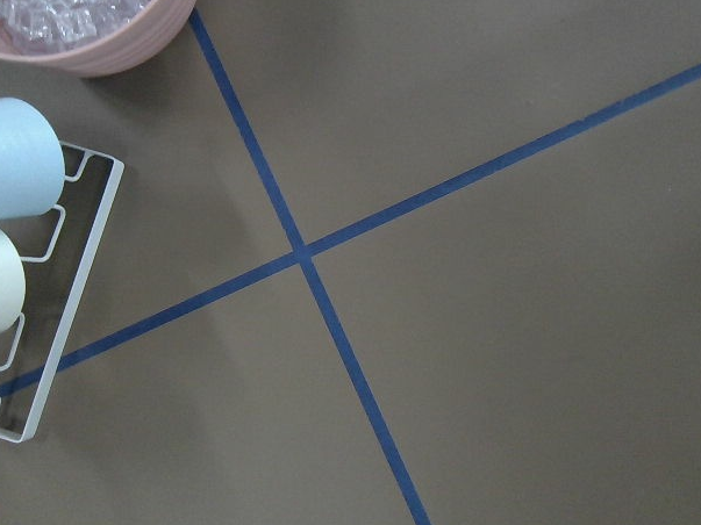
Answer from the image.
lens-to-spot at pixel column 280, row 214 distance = 41.2 centimetres
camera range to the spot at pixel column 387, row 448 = 39.1 centimetres
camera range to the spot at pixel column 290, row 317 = 40.4 centimetres
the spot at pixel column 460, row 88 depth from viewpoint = 41.1 centimetres
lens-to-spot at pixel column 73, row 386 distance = 41.1 centimetres
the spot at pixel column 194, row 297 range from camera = 41.0 centimetres
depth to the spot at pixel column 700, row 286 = 38.5 centimetres
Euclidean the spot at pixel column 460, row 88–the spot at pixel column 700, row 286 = 22.6 centimetres
